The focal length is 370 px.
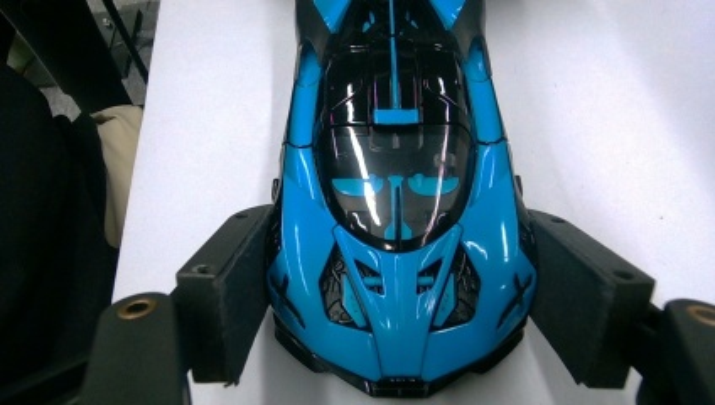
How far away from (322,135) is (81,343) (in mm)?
182

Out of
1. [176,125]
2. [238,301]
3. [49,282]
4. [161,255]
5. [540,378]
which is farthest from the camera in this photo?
[49,282]

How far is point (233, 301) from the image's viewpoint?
6.6cm

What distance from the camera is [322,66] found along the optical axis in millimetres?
87

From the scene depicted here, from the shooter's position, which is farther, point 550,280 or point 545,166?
point 545,166

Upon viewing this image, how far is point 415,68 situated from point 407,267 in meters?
0.044

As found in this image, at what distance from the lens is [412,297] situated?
2.80 inches

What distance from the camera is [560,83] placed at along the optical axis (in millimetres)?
140

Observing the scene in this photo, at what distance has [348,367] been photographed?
0.234ft

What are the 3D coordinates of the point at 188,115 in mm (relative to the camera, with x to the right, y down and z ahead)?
(-65, -33, 141)

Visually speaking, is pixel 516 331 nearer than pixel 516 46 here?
Yes

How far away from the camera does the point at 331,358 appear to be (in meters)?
0.072

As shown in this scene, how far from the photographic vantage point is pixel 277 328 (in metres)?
0.083

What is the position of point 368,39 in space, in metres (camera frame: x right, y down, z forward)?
(0.003, -0.038, 0.086)

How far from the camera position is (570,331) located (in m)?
0.069

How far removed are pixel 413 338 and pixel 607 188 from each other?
9.2 centimetres

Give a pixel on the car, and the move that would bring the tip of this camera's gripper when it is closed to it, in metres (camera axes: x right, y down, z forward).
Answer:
(397,169), offset (-0.001, -0.013, -0.036)

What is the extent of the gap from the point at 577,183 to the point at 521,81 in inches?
1.81
